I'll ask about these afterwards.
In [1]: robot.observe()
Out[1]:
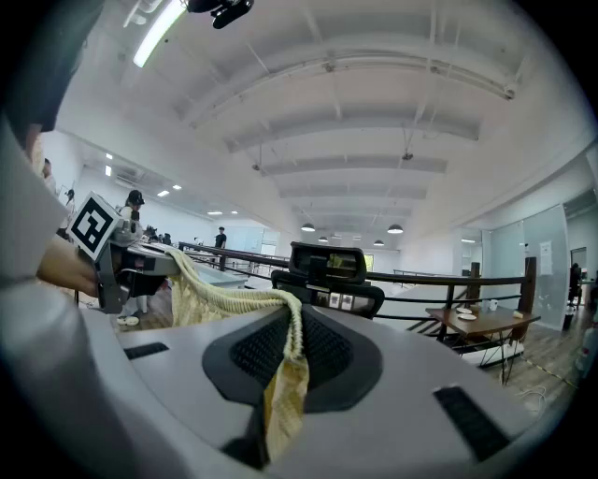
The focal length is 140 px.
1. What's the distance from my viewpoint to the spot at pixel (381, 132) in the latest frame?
2.41 m
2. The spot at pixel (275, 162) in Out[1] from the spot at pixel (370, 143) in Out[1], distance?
2.84 m
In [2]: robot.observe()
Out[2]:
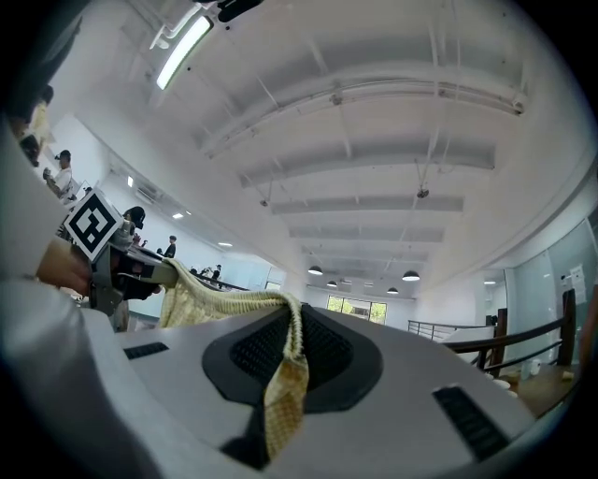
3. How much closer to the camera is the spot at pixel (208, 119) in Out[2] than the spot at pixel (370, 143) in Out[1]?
0.89 m
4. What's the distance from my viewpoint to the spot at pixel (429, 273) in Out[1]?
3.89 m
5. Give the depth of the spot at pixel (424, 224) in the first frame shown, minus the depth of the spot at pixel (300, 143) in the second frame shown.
1.73 m
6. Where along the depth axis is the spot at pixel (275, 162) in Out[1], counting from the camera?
4.19 m
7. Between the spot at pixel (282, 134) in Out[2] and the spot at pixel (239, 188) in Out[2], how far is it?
2.10 m
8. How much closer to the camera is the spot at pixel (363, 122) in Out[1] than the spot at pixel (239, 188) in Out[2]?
1.65 m
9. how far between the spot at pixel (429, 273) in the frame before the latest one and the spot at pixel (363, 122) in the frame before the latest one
5.18 m
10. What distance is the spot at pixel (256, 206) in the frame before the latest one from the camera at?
5.04 m
